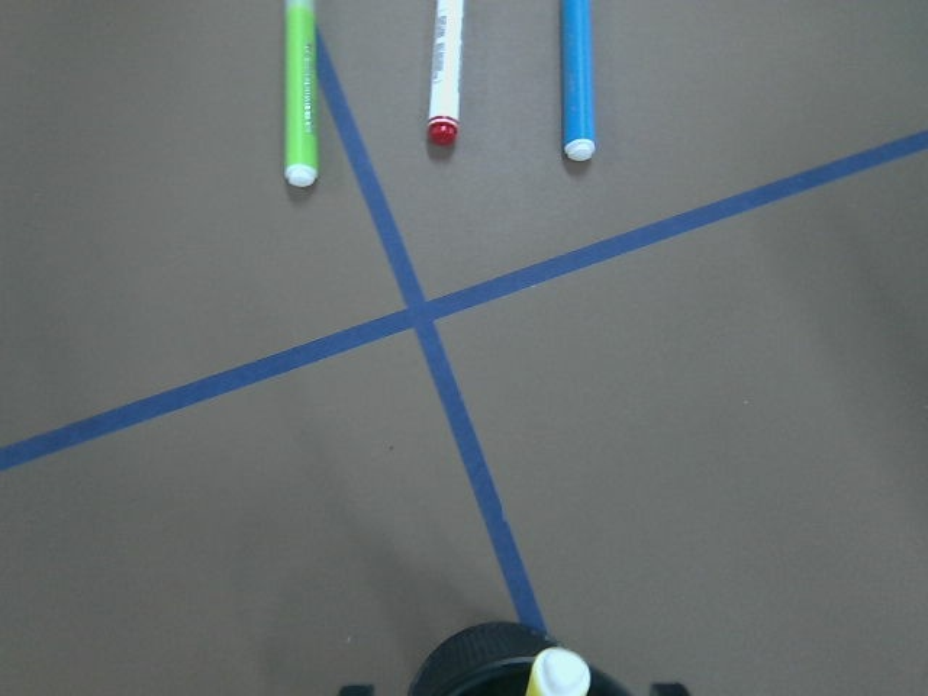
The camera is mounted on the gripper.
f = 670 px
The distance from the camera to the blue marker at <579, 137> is 13.5in.
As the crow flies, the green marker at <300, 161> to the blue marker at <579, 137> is 5.5in.
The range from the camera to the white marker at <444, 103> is 13.5in.
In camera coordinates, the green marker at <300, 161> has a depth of 13.1in.
